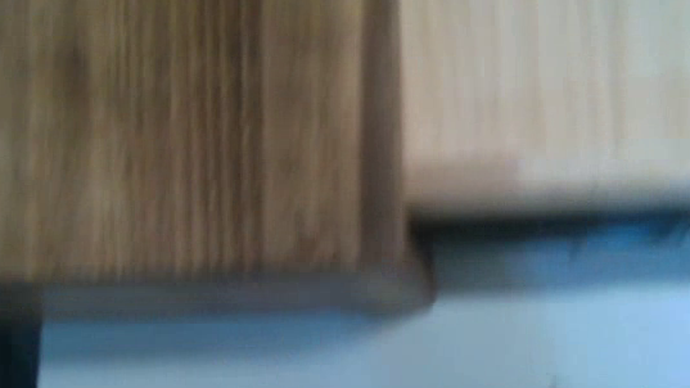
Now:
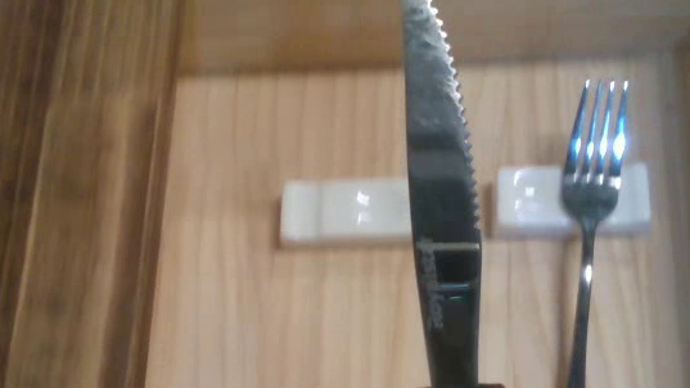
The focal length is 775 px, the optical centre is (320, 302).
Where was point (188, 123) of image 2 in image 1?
out of view
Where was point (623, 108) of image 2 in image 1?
out of view
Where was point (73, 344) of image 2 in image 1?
out of view
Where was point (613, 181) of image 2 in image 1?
out of view
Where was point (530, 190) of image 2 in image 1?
out of view
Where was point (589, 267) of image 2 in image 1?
out of view
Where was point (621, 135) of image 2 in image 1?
out of view
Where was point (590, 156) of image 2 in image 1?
out of view
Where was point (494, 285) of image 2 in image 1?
out of view
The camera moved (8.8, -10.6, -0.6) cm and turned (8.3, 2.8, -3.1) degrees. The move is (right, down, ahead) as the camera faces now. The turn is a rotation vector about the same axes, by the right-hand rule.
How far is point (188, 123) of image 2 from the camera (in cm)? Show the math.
Match in image 1: out of view, so can't triangulate
Depth by eye ~ 44.6 cm
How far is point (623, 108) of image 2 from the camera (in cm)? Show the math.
Match in image 1: out of view, so can't triangulate
Depth by eye ~ 38.0 cm
